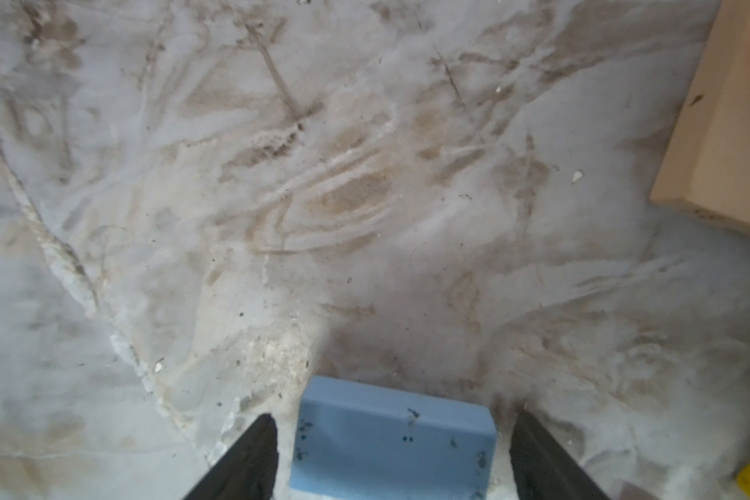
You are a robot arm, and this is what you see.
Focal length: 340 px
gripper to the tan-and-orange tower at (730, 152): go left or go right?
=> right
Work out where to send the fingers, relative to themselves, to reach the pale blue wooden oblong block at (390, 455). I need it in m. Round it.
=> left 0.00, down 0.01 and forward 0.00
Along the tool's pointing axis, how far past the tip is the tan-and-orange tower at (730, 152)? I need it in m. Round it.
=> 0.03
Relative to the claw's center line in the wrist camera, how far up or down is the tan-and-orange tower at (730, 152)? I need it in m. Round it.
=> up 0.07
